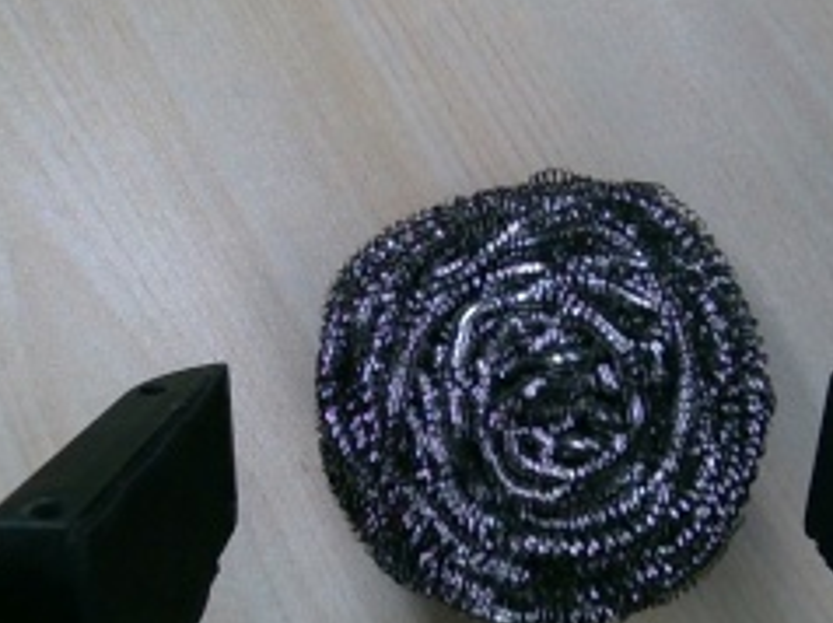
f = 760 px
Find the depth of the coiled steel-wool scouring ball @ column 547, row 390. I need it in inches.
Depth: 3.5 inches.
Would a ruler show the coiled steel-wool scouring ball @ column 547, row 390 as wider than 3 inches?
No.
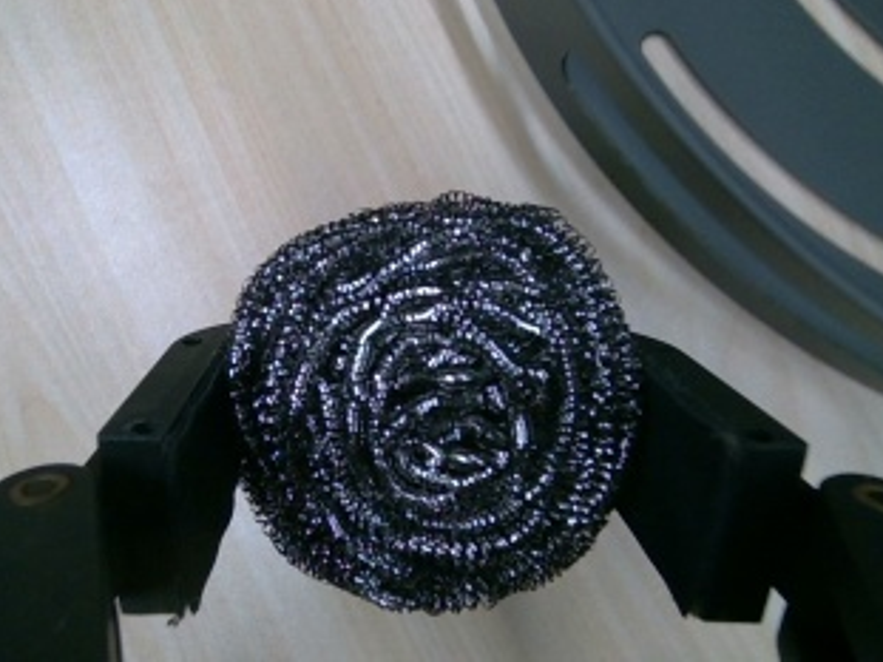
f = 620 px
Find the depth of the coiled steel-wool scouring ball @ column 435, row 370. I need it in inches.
Depth: 2.5 inches.
